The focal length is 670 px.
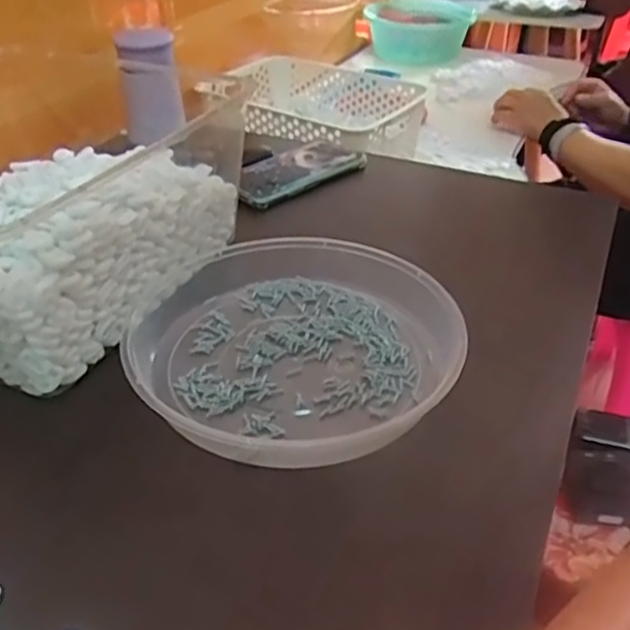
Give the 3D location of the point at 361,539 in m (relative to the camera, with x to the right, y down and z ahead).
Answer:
(0.026, 0.124, 0.369)

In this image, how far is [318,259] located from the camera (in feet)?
1.878

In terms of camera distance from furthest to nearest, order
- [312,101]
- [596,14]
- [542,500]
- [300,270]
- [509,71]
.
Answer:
[596,14] > [509,71] > [312,101] > [300,270] > [542,500]

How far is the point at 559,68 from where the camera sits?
4.897ft

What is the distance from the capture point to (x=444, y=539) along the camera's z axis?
1.236 ft

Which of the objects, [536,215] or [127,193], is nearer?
[127,193]

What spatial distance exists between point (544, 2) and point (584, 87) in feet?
1.960

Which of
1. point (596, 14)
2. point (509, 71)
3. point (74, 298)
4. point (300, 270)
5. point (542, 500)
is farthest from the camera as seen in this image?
point (596, 14)

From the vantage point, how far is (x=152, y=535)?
379 millimetres

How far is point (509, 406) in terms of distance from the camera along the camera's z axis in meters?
0.460

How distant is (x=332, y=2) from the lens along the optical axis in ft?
5.500

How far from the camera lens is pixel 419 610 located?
34.0cm

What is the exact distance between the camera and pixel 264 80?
1.146 m

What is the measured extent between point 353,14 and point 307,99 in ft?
2.102

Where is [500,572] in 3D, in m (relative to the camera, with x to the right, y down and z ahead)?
(0.101, 0.140, 0.361)

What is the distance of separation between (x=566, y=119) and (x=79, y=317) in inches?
35.67

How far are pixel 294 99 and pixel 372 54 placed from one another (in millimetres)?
638

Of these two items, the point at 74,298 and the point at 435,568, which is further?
the point at 74,298

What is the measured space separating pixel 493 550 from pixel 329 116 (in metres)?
0.882

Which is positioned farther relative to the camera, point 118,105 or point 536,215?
point 118,105

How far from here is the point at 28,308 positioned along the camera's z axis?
412mm

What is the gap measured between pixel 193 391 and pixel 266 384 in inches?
2.02

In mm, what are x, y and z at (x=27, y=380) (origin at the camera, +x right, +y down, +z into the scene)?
(-196, 45, 452)
